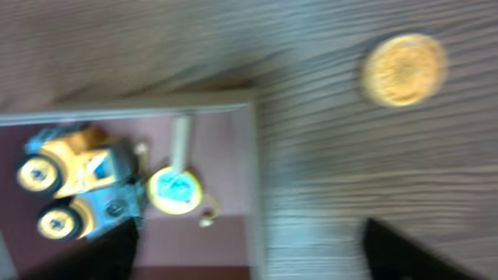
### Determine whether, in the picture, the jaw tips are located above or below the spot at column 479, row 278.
above

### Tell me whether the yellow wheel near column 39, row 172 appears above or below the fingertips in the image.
above

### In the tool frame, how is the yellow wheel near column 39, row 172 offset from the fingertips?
left by 15.4 cm / down by 2.8 cm / forward by 8.5 cm

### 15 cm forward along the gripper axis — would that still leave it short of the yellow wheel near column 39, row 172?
no

